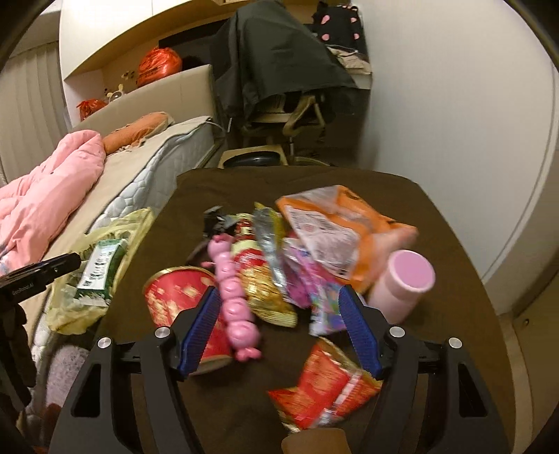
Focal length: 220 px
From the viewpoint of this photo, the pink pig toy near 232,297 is 0.201 metres away.
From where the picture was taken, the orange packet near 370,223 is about 0.241 metres away.
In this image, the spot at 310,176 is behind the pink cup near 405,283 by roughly 0.252 metres.
